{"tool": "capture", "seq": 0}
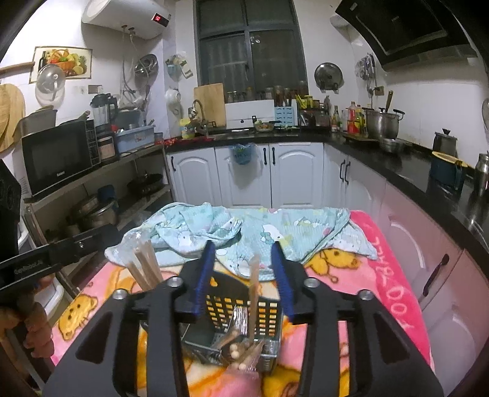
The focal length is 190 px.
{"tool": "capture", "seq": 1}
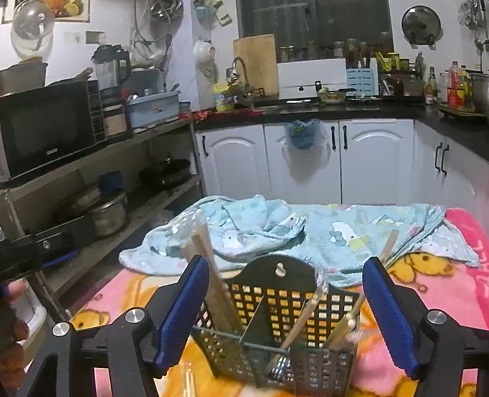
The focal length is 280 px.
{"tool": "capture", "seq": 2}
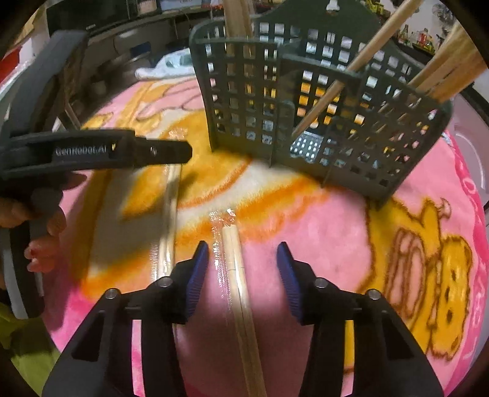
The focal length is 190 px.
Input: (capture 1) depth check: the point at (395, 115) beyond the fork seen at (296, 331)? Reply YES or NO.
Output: YES.
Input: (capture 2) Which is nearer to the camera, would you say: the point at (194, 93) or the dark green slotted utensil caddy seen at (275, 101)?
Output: The dark green slotted utensil caddy seen at (275, 101).
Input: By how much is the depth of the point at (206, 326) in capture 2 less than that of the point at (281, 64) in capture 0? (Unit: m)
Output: 1.45 m.
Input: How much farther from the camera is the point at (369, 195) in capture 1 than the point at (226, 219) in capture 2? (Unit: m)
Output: 1.30 m.
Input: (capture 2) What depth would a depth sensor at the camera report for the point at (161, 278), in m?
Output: 0.08 m.
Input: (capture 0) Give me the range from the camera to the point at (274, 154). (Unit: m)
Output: 1.33 m.
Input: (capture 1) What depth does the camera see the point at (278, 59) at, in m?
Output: 1.84 m.
